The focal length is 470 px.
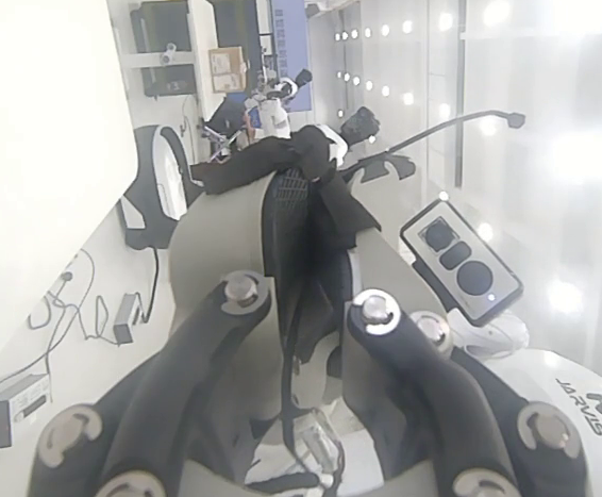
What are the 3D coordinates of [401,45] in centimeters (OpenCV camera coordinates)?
(154.1, -310.5, 675.2)

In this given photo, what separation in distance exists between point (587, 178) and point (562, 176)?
36.4 cm

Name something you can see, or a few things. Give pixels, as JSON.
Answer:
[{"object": "zip tie", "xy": [451, 123]}]

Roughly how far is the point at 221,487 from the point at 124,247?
95.77 inches

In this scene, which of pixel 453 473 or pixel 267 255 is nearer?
pixel 453 473

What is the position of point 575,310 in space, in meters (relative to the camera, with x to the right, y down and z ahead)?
(2.720, 0.568, 4.655)

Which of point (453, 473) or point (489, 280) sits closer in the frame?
point (453, 473)

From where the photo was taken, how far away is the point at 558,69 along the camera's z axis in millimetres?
4261

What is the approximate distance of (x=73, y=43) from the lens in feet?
1.777

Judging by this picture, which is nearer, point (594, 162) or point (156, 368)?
point (156, 368)

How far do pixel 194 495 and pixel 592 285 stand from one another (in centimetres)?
513.7

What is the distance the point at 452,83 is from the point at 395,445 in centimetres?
667.2

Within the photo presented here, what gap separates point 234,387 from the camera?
97 millimetres

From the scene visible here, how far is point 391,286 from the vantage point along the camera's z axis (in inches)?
4.30

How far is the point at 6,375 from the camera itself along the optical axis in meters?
1.427

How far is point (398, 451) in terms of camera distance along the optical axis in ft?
0.294

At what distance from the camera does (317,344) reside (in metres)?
0.136

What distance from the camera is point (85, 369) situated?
1.886m
